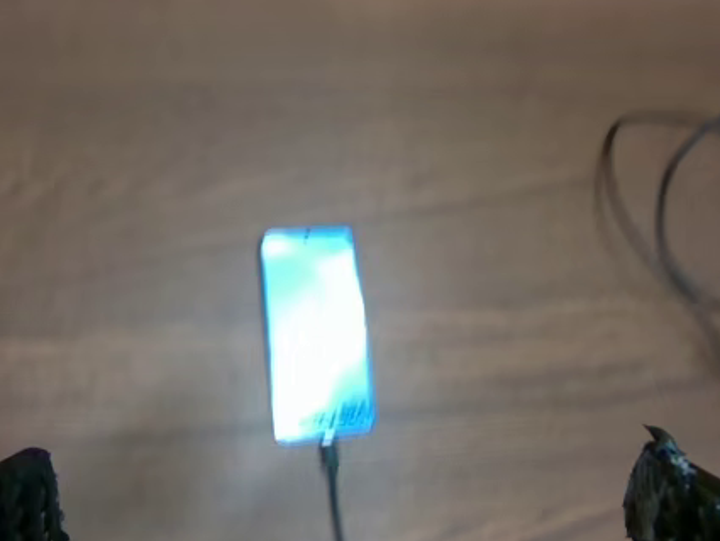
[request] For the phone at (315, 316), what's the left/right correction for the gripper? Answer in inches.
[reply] 0.3 inches to the left
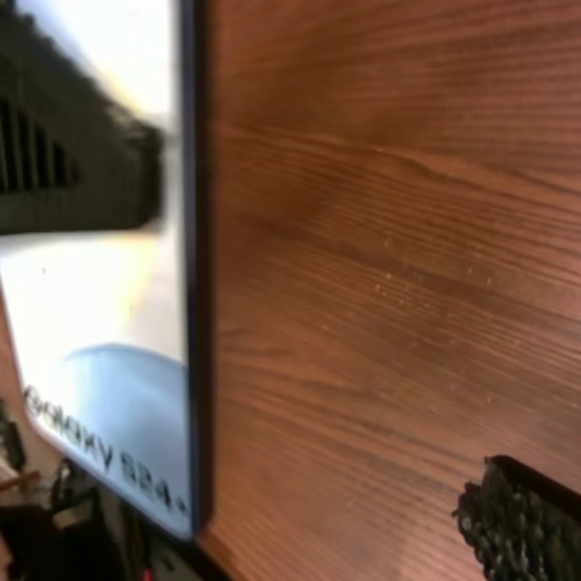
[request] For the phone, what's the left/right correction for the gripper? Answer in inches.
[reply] 1.0 inches to the left
